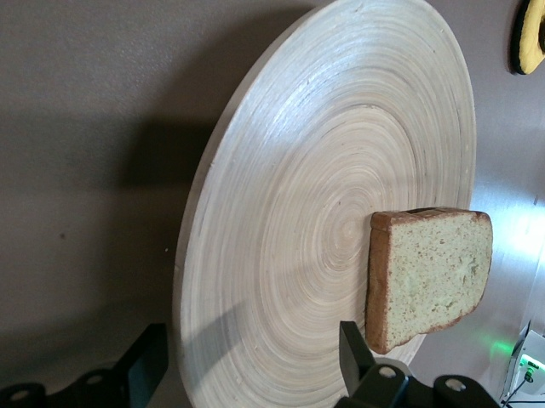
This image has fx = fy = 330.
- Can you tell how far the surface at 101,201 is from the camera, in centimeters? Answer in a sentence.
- The z-distance from the camera to the surface at 101,201 is 14.0 centimeters.
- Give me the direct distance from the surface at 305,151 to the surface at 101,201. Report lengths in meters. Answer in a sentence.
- The segment joining the surface at 305,151 and the surface at 101,201 has a length of 0.107 meters.
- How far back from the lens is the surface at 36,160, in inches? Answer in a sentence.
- In this image, the depth of the surface at 36,160 is roughly 4.8 inches.
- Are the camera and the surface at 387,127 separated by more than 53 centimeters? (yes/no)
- no
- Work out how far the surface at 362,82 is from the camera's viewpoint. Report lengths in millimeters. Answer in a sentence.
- The surface at 362,82 sits 200 millimeters from the camera.
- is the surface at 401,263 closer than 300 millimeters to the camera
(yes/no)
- yes
